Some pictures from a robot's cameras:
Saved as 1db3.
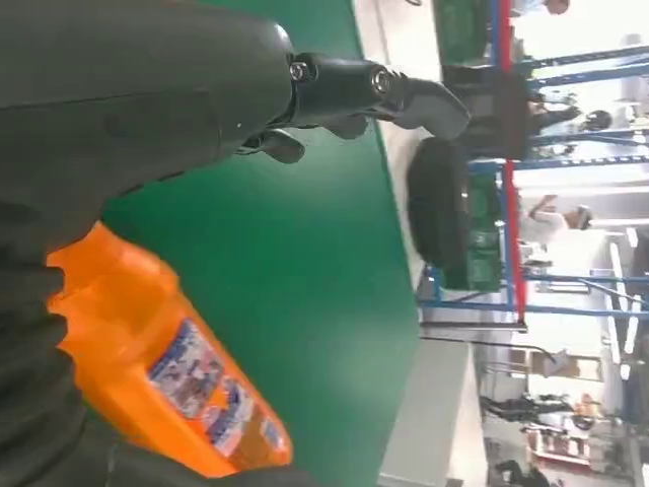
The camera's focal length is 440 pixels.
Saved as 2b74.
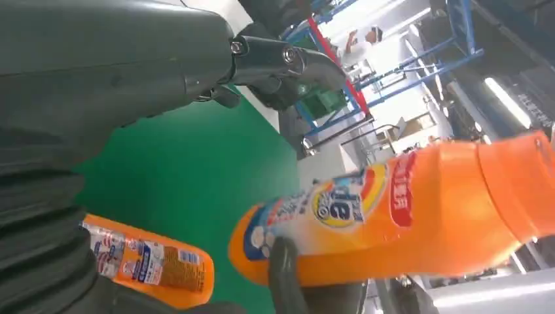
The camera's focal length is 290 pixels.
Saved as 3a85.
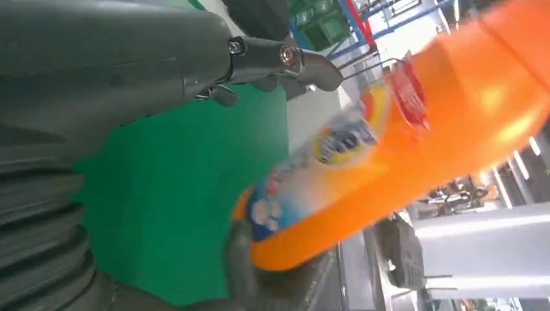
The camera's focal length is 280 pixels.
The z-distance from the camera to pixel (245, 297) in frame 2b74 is 21.1 inches.
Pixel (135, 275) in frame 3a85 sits 15.1 inches from the camera.
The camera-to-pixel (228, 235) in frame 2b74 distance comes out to 22.1 inches.
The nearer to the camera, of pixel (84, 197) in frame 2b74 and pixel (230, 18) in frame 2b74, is pixel (84, 197) in frame 2b74.
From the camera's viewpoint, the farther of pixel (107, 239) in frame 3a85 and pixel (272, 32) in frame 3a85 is pixel (272, 32) in frame 3a85.
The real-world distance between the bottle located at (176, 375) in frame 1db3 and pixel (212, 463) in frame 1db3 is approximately 3.1 inches.
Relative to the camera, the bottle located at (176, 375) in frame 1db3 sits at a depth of 11.3 inches.
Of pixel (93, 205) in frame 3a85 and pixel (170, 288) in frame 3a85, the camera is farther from pixel (170, 288) in frame 3a85.
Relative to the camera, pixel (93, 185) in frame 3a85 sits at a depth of 14.5 inches.
